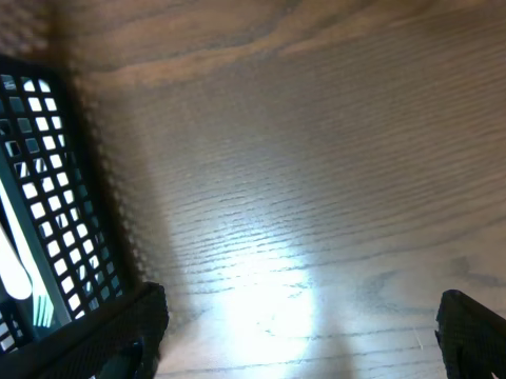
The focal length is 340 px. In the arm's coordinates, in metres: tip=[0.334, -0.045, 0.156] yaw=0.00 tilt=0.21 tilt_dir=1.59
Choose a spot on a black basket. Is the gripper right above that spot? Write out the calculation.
Black basket: at (20, 112)
Spot straight below the gripper: (301, 186)
Gap right in the image: about -0.163 m
Gap up in the image: about 0.054 m
Image right, in the arm's axes = (cos(yaw), sin(yaw)) = (cos(0.00), sin(0.00)) = (1.000, 0.000)
Image up, in the arm's axes = (-sin(yaw), cos(yaw)) = (0.000, 1.000)
Move = gap right * image right + gap up * image up = -0.163 * (1.000, 0.000) + 0.054 * (0.000, 1.000) = (-0.163, 0.054) m
New position = tip + move = (0.334, -0.045) + (-0.163, 0.054) = (0.171, 0.009) m
Length of the move = sqrt((-0.163)^2 + 0.054^2) = 0.172 m
Lined up (within 0.02 m)? 0.172 >= 0.02, so no
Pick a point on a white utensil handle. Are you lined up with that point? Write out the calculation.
White utensil handle: at (11, 270)
Spot straight below the gripper: (301, 186)
Gap right in the image: about -0.230 m
Gap up in the image: about -0.069 m
Image right, in the arm's axes = (cos(yaw), sin(yaw)) = (cos(0.00), sin(0.00)) = (1.000, 0.000)
Image up, in the arm's axes = (-sin(yaw), cos(yaw)) = (0.000, 1.000)
Move = gap right * image right + gap up * image up = -0.230 * (1.000, 0.000) + (-0.069) * (0.000, 1.000) = (-0.230, -0.069) m
New position = tip + move = (0.334, -0.045) + (-0.230, -0.069) = (0.104, -0.114) m
Length of the move = sqrt((-0.230)^2 + (-0.069)^2) = 0.240 m
Lined up (within 0.02 m)? 0.240 >= 0.02, so no
